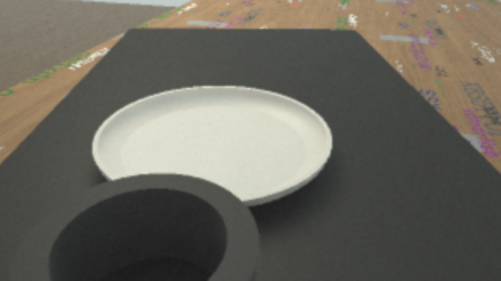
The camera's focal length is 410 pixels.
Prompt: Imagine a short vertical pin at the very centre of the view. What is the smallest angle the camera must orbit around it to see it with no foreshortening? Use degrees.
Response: 30

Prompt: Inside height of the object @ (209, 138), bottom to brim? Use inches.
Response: 0.6

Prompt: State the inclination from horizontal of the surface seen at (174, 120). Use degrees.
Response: 1

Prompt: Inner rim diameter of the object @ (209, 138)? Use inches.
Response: 7.2

